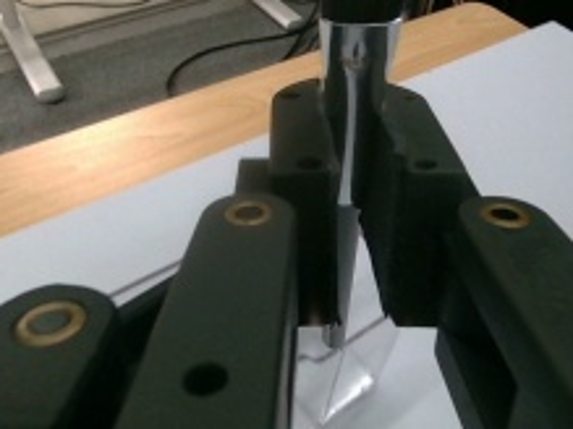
Find the distance between the spot at pixel (561, 113) and the camera. Report lengths in cm. Answer in JSON.
=> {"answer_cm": 48.6}
What's the depth of the spot at pixel (330, 48) in this frame in cm? Answer in JSON.
=> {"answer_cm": 9.5}
Using depth, how far is the spot at pixel (150, 163) from the spot at pixel (19, 108) in cm? Answer in JSON.
=> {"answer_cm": 116.9}
Work out how far the spot at pixel (511, 66) is from the camera's viewpoint. Report lengths in cm. Answer in JSON.
=> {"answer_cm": 53.0}
Could you figure out which of the spot at pixel (160, 40) and the spot at pixel (19, 108) is farther away? Answer in JSON.
=> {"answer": "spot at pixel (160, 40)"}
